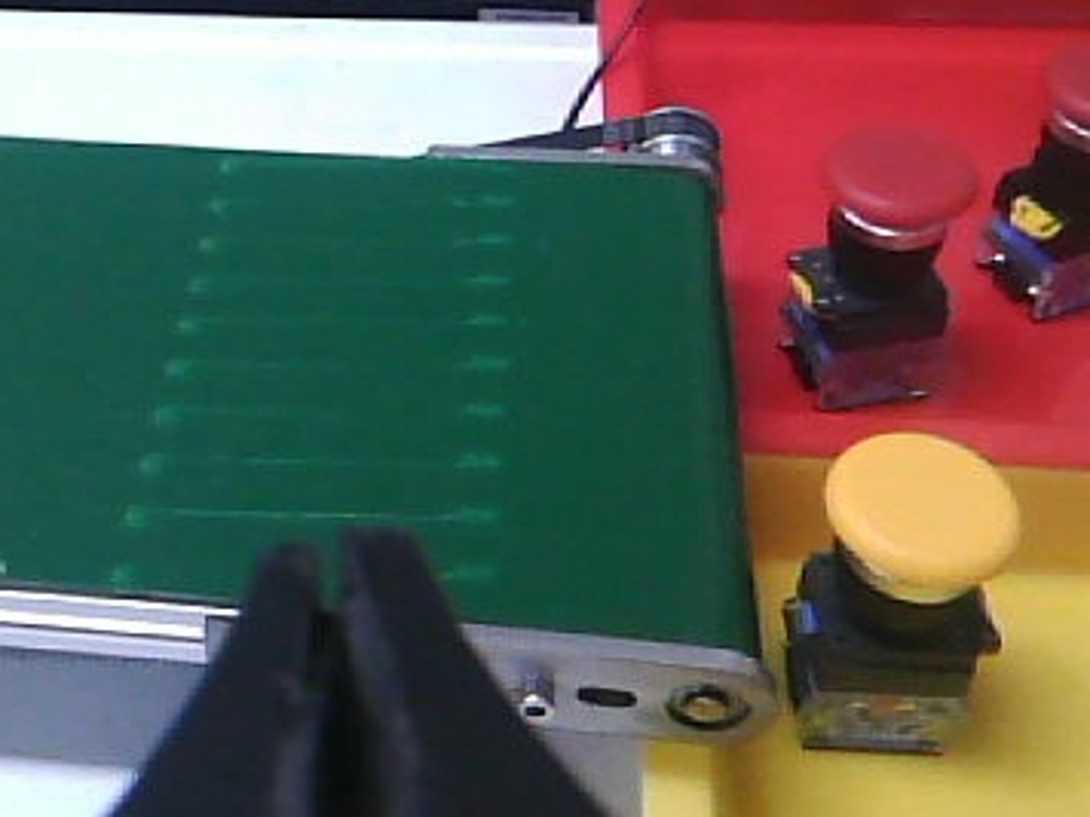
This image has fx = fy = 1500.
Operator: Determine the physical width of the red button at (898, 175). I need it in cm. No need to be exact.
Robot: around 4 centimetres
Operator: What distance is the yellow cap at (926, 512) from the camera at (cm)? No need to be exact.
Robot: around 31 centimetres
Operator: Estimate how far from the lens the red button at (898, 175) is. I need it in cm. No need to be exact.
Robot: around 39 centimetres
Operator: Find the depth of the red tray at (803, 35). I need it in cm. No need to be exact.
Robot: around 57 centimetres
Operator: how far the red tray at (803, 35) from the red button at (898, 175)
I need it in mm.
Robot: around 195 millimetres
